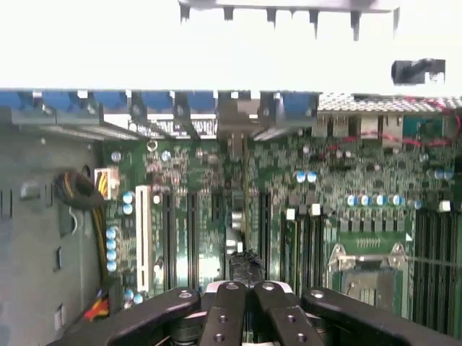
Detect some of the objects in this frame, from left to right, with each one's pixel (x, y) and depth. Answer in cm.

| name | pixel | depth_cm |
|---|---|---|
| black cable bundle | [72, 188] | 17.9 |
| black plastic part | [119, 329] | 8.0 |
| black plastic part | [168, 201] | 23.8 |
| black plastic part | [193, 232] | 24.4 |
| black plastic part | [217, 198] | 24.3 |
| black plastic part | [224, 321] | 8.3 |
| black plastic part | [265, 200] | 24.1 |
| black plastic part | [291, 325] | 8.0 |
| black plastic part | [371, 325] | 8.4 |
| green motherboard | [375, 221] | 24.6 |

